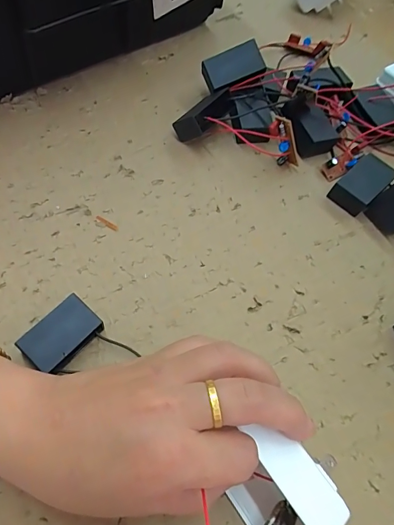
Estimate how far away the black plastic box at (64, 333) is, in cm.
23.4
